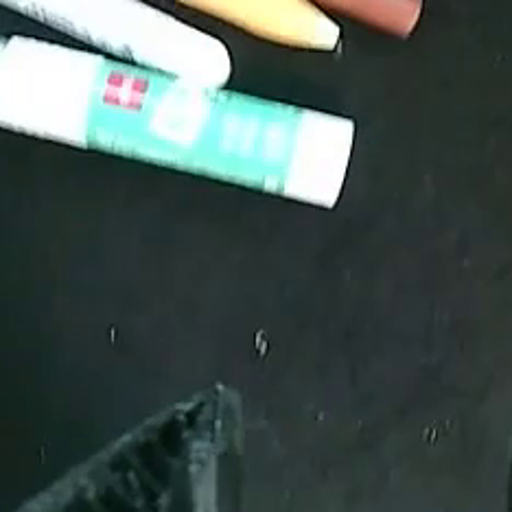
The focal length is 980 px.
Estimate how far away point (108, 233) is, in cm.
24.8
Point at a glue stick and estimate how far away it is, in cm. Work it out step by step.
Pixel: (173, 119)
Opposite edges: (160, 165), (181, 80)
Size in pixels = sqrt((181 - 160)^2 + (165 - 80)^2) = 88 px
Actual size: about 2.0 cm
Depth = focal length * actual size / size in pixels = 980 * 2.0 / 88 = 22.3 cm
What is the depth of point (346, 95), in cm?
24.4
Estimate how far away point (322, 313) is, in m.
0.255
